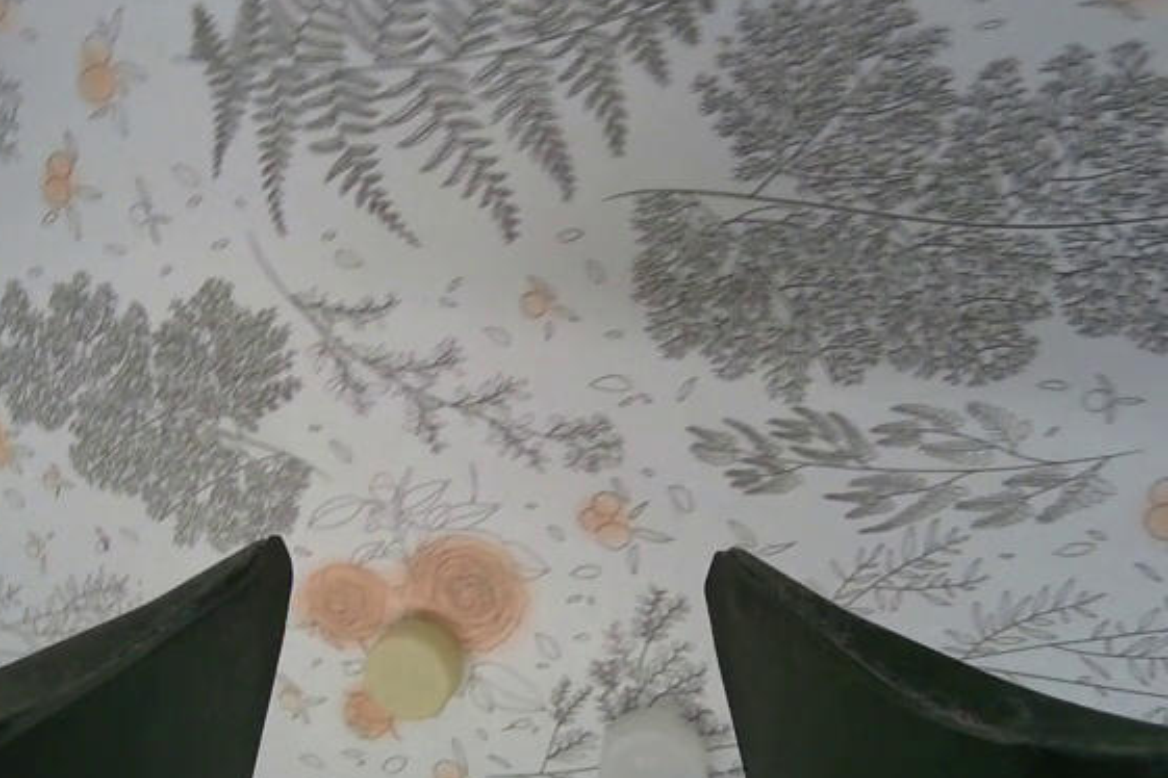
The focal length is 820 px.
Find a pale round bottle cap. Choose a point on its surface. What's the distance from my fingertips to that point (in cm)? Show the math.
Where the fingertips would meet: pixel (496, 559), depth: about 14.9 cm
Pale round bottle cap: pixel (656, 760), depth: about 24.1 cm
Ahead = object depth - fingertip depth = 24.1 - 14.9 = 9.2 cm
Right of the fingertips: about 4.6 cm
Down from the fingertips: about 7.1 cm
Distance = sqrt(ahead^2 + right^2 + down^2) = sqrt(9.2^2 + 4.6^2 + 7.1^2) = 12.5 cm
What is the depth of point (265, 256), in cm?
25.3
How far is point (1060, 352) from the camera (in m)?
0.207
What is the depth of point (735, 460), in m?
0.231
